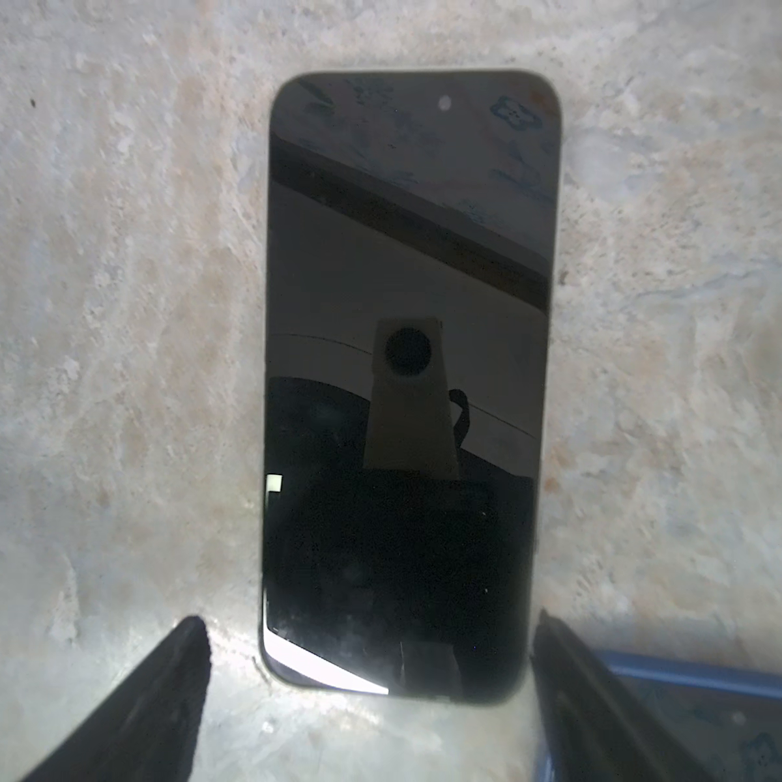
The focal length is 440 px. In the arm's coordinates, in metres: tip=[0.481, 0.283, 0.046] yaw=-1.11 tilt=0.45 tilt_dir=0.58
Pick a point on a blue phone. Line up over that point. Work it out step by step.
Blue phone: pixel (727, 717)
Where the gripper would land: (371, 595)
Offset right in the image ≈ 0.087 m
Offset up in the image ≈ -0.024 m
Image right, in the arm's axes = (cos(yaw), sin(yaw)) = (cos(-1.11), sin(-1.11)) = (0.445, -0.896)
Image up, in the arm's axes = (-sin(yaw), cos(yaw)) = (0.896, 0.445)
Move = offset right · image right + offset up · image up = 0.087 · (0.445, -0.896) + (-0.024) · (0.896, 0.445) = (0.017, -0.089) m
Target = tip + move = (0.481, 0.283) + (0.017, -0.089) = (0.498, 0.194) m
Length of the move = √(0.017² + (-0.089)²) = 0.091 m
Lined up before moving (within 0.02 m)? 0.091 ≥ 0.02, so no
